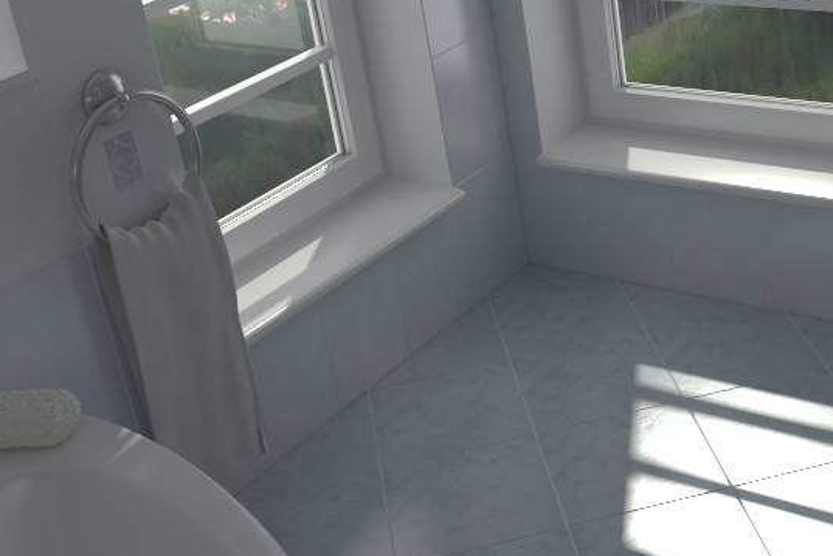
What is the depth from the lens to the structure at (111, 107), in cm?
250.8
